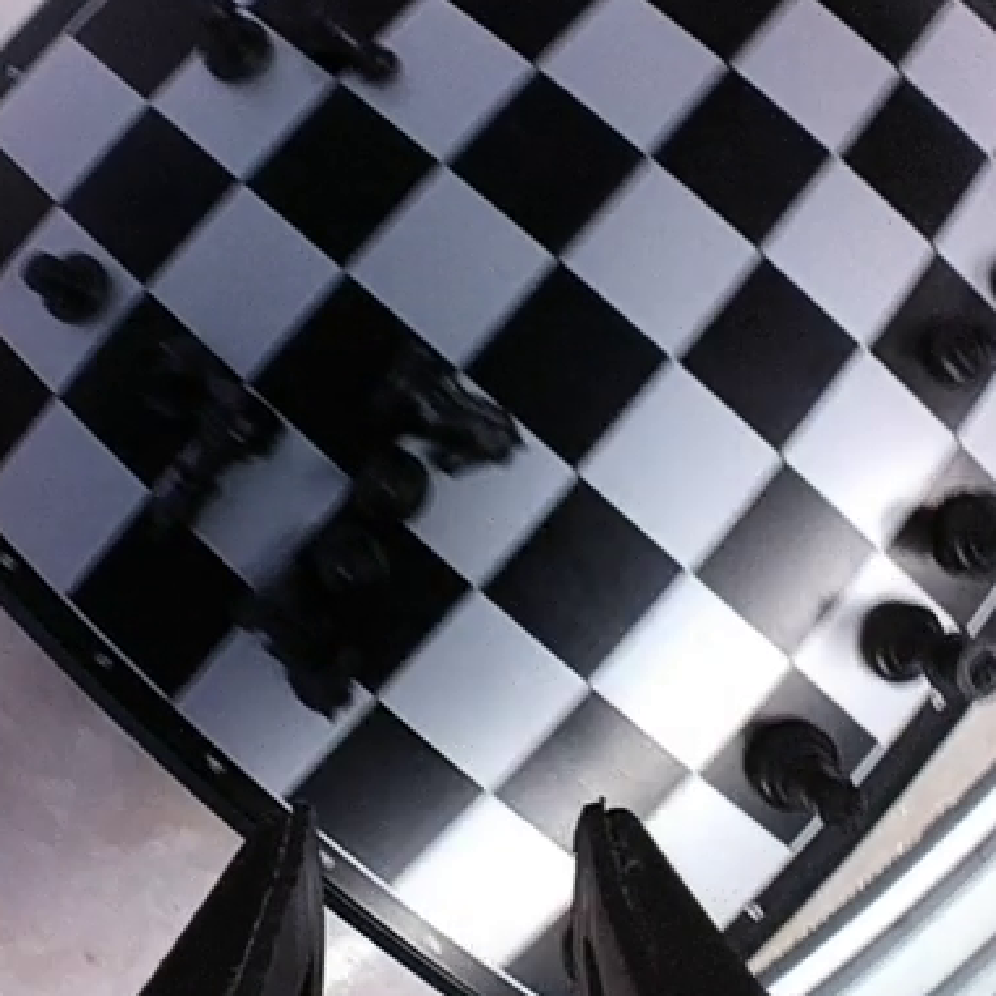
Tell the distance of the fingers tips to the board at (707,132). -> 6.3 in
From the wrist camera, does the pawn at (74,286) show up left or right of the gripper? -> left
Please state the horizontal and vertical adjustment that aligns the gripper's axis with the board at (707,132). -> 2.4 in to the right; 2.1 in up
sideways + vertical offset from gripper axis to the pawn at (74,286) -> 3.1 in to the left; 1.0 in up
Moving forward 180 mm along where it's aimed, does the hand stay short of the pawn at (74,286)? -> no
